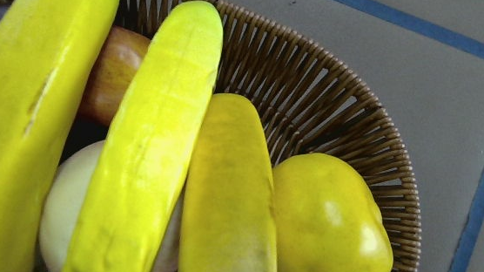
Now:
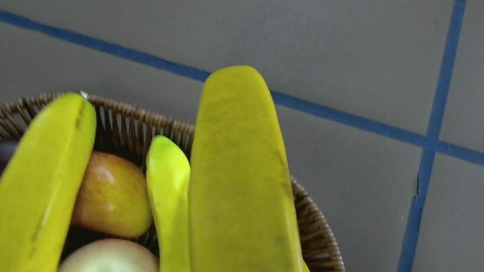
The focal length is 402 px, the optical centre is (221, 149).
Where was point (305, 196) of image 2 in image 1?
[379, 108]
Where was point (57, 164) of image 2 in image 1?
[68, 19]
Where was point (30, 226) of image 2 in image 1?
[28, 93]
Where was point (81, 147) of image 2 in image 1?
[101, 7]
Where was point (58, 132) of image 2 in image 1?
out of view
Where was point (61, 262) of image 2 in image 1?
[66, 158]
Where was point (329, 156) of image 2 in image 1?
[400, 72]
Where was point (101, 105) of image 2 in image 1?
out of view
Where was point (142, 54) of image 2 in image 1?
out of view
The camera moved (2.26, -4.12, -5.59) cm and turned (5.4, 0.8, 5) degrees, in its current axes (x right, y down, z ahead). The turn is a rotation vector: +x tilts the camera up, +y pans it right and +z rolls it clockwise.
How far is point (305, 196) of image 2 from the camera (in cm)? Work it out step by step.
In image 1: (379, 108)
Lens distortion: small
Without the rotation = (379, 108) rotated by (-5.4, -0.8, -5) degrees = (369, 133)
Disparity in x = 369 − 305 = 64 px
Pixels from centre = 369 − 221 = 148 px
Depth = (focal length × move right − pixels from centre × move ahead) ÷ disparity = (402 × 2.26 − 148 × (-5.59)) ÷ 64 = (908.52 − (-827.32)) ÷ 64 = 1735.84 ÷ 64 = 27.1 cm
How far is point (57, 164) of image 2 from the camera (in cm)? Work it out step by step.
In image 1: (68, 19)
Lens distortion: small
Without the rotation = (68, 19) rotated by (-5.4, -0.8, -5) degrees = (56, 73)
Disparity in y = 73 − 164 = -91 px
Pixels from centre = 73 − 149 = -76 px
Depth = (focal length × move down − pixels from centre × move ahead) ÷ disparity = (402 × (-4.12) − (-76) × (-5.59)) ÷ (-91) = (-1656.24 − 424.84) ÷ (-91) = -2081.08 ÷ (-91) = 22.9 cm
